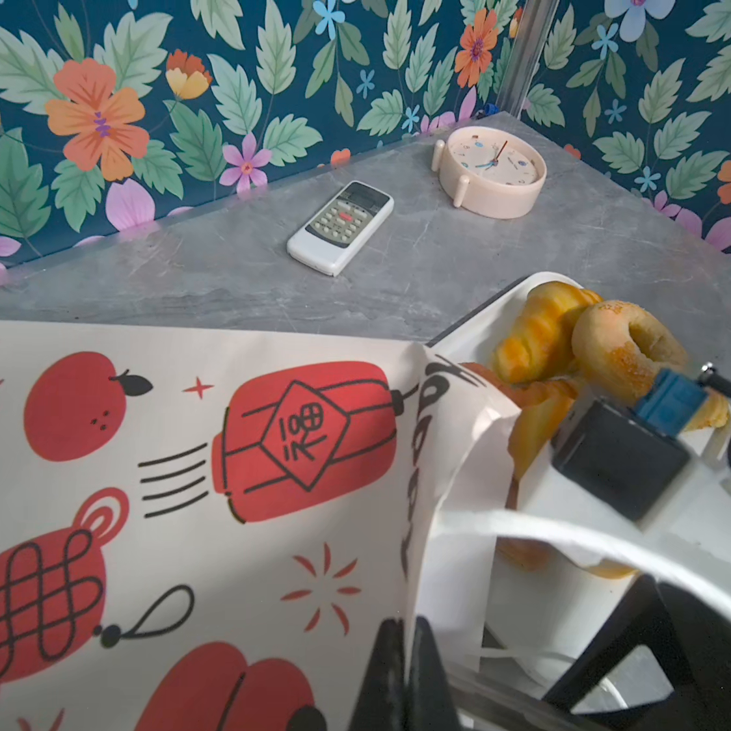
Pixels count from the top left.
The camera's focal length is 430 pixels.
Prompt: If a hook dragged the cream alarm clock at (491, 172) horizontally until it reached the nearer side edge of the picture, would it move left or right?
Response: Right.

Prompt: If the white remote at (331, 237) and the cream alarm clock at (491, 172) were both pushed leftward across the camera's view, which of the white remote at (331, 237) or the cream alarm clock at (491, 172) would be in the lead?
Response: The white remote.

